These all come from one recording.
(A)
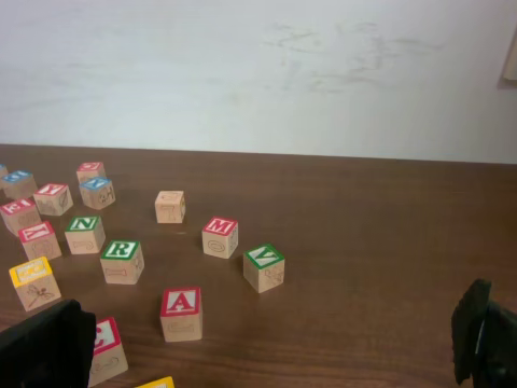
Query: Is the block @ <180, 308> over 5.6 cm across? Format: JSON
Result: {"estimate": false}
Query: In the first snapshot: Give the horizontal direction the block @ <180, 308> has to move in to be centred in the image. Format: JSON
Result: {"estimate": "right"}
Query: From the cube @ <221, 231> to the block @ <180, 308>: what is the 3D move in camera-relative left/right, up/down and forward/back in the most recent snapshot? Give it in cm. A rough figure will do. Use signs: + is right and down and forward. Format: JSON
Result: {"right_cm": -2, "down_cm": 5, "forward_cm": -9}
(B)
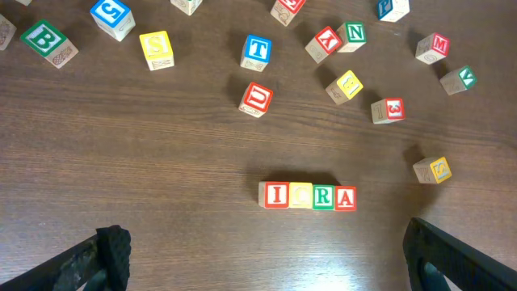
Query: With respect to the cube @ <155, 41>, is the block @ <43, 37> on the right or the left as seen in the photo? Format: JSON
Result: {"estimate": "left"}
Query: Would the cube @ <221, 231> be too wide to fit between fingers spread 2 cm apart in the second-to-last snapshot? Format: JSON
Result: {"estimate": true}
